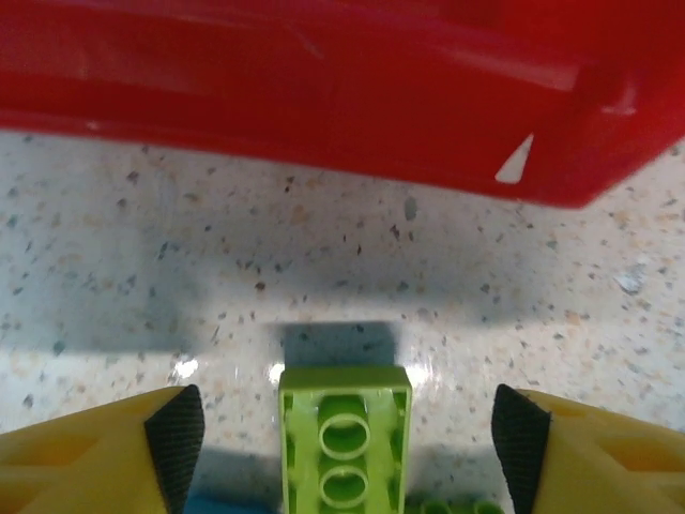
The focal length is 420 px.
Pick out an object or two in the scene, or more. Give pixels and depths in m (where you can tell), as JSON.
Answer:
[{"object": "red bin", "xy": [322, 96]}, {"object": "lime lego", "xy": [345, 439], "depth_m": 0.105}]

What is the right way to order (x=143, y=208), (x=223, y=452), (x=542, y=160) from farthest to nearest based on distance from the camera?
(x=223, y=452), (x=143, y=208), (x=542, y=160)

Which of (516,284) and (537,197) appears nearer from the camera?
(537,197)

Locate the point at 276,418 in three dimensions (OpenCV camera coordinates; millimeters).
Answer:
(-18, 45, 115)

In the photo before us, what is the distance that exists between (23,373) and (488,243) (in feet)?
0.405

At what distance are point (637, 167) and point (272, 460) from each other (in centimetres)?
11.2

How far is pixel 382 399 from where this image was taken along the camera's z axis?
4.08 inches

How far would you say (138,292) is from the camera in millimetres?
102

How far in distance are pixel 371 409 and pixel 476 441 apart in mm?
39

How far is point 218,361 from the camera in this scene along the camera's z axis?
0.109 m

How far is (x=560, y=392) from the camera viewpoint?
11.8 centimetres

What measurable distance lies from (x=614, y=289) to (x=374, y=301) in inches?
2.54

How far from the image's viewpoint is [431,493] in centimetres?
12.6

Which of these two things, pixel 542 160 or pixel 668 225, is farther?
pixel 668 225

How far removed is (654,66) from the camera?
0.047 m

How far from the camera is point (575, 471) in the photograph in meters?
0.062

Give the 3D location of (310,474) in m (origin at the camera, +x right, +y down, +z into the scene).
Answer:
(-0.008, 0.057, 0.109)

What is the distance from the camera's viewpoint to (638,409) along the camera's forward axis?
0.122 m
